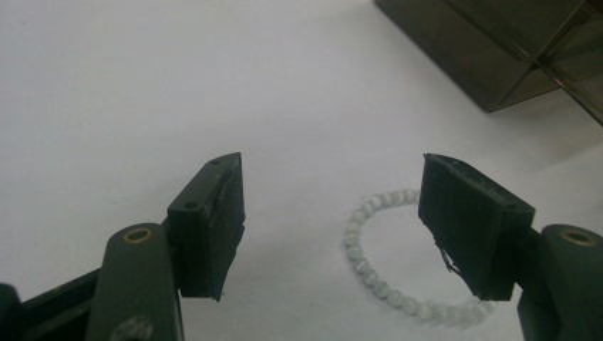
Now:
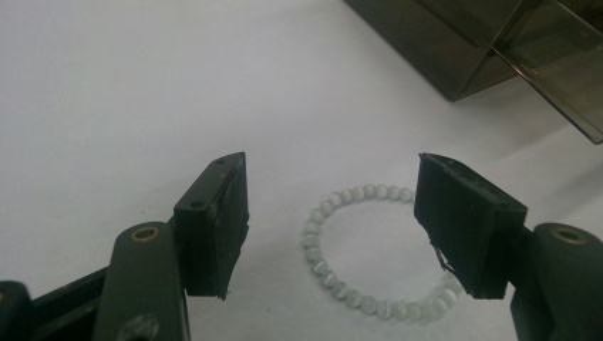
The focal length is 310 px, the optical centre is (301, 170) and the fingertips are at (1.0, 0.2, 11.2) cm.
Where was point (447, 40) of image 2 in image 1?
[487, 52]
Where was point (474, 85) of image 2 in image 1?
[513, 97]
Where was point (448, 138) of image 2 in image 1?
[482, 149]
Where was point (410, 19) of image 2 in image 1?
[449, 29]
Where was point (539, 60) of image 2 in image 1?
[580, 74]
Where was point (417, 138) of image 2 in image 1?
[447, 147]
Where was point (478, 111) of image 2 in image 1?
[515, 123]
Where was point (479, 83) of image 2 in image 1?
[519, 95]
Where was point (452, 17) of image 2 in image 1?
[495, 30]
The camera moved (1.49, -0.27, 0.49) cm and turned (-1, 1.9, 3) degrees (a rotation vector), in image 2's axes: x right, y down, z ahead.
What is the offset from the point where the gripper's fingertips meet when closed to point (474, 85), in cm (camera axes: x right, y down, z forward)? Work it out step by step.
Match in image 1: (513, 97)
Lens distortion: small
Without the rotation = (513, 97) rotated by (1, -1.9, -3) degrees = (495, 82)
Shift in x = 495 - 474 = 21 px
Pixels from centre = 495 - 301 = 194 px
Depth = (focal length * move right - pixels from centre * move ahead) / shift = (310 * 1.49 - 194 * 0.49) / 21 = (461.9 - 95.06) / 21 = 366.84 / 21 = 17.5 cm
Right of the camera = (x - centre x) * depth / focal length = (474 - 301) * 17.5 / 310 = 9.8 cm
Down from the camera = (y - centre y) * depth / focal length = (85 - 170) * 17.5 / 310 = -4.8 cm
Offset = (right, down, depth) - fingertips = (9.8, -4.8, 17.5) - (1.0, 0.2, 11.2) = (8.8, -5.0, 6.3) cm
Between the fingers? no
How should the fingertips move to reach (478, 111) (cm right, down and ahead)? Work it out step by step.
Match in image 1: (515, 123)
Lens distortion: small
Without the rotation = (515, 123) rotated by (1, -1.9, -3) degrees = (498, 108)
Shift in x = 498 - 478 = 20 px
Pixels from centre = 498 - 301 = 197 px
Depth = (focal length * move right - pixels from centre * move ahead) / shift = (310 * 1.49 - 197 * 0.49) / 20 = (461.9 - 96.53) / 20 = 365.37 / 20 = 18.3 cm
Right of the camera = (x - centre x) * depth / focal length = (478 - 301) * 18.3 / 310 = 10.4 cm
Down from the camera = (y - centre y) * depth / focal length = (111 - 170) * 18.3 / 310 = -3.5 cm
Offset = (right, down, depth) - fingertips = (10.4, -3.5, 18.3) - (1.0, 0.2, 11.2) = (9.4, -3.7, 7.1) cm
Between the fingers? no
